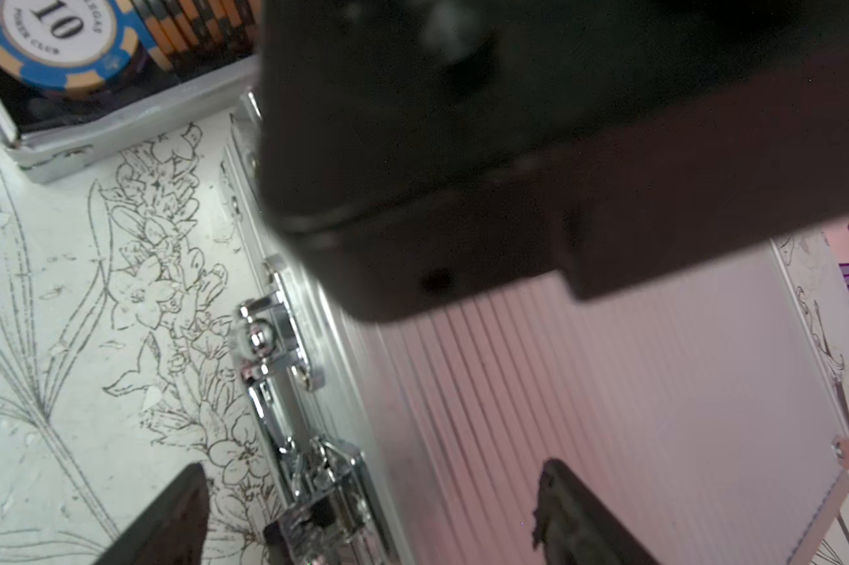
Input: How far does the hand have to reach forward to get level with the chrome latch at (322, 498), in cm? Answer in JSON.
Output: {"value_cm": 0.9}
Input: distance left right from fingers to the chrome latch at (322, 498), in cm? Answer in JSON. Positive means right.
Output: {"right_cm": -1.4}
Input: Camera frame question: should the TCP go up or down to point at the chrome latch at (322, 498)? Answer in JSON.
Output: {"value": "down"}
